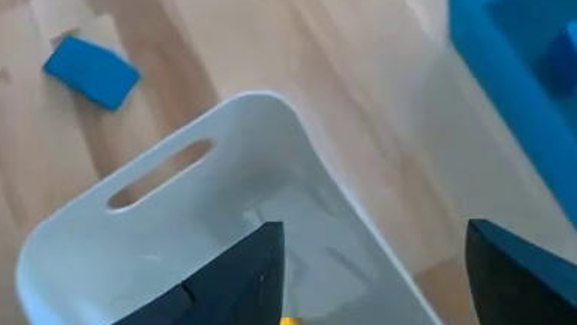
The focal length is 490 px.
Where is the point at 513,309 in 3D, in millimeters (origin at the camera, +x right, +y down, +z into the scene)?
(38, 25, 79)

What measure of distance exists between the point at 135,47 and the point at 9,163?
0.109 metres

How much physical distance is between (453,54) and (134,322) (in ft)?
0.908

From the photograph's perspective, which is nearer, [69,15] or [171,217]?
[171,217]

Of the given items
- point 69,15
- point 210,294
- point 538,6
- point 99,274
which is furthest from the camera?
point 69,15

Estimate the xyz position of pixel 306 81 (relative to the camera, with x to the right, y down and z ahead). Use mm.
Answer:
(12, -51, 308)

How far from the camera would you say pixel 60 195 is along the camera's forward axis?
0.312 meters

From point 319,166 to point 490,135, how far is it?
116 millimetres

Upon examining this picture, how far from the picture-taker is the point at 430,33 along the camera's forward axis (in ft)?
0.996

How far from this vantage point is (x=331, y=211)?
0.279 metres

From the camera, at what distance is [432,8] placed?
30.9cm

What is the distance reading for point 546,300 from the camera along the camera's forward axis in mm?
68

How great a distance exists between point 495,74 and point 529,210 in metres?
0.080

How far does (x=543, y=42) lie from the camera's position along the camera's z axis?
28.9 cm

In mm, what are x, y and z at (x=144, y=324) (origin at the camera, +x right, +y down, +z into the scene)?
(-19, 21, 65)

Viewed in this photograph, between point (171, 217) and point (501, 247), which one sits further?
point (171, 217)

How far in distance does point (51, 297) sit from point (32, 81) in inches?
6.97

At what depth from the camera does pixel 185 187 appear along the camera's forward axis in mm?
258

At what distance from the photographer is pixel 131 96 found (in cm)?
32.5

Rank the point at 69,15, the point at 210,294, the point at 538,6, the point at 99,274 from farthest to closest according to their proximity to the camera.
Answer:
the point at 69,15 → the point at 538,6 → the point at 99,274 → the point at 210,294

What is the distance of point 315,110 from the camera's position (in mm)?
301

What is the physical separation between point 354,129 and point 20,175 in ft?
0.697

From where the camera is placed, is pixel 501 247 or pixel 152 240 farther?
pixel 152 240
